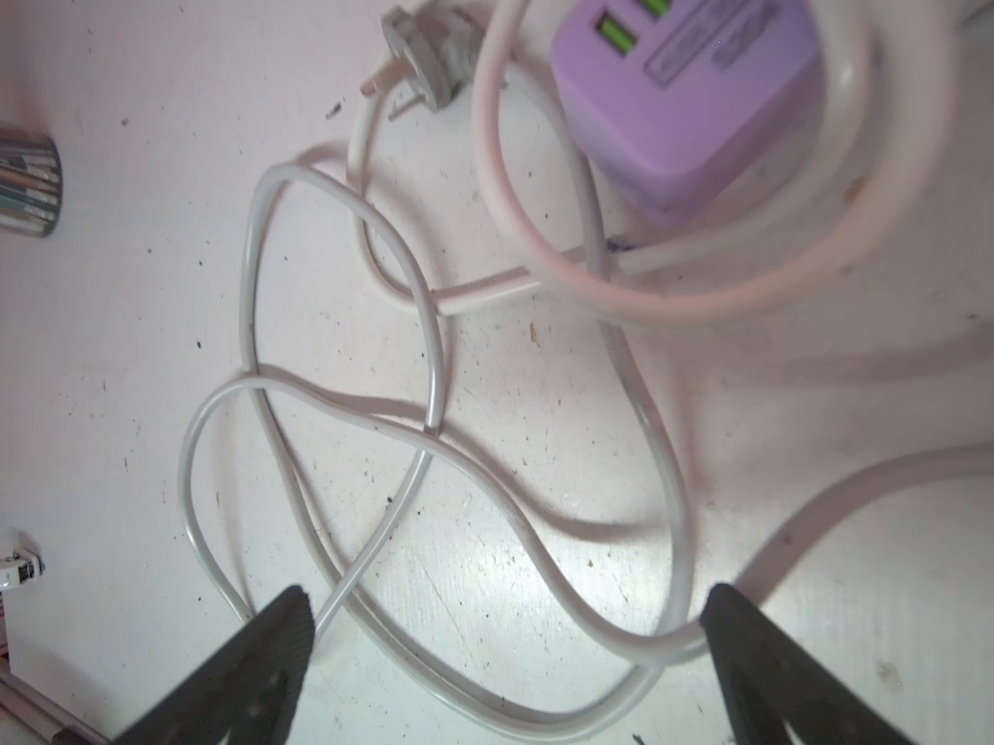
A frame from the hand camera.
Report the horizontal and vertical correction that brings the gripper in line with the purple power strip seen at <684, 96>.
Shift it 0.038m right and 0.097m up.
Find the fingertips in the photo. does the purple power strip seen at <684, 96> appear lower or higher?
The purple power strip seen at <684, 96> is higher in the photo.
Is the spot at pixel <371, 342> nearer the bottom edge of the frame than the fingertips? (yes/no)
No.
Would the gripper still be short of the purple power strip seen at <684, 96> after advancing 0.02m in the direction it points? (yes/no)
yes
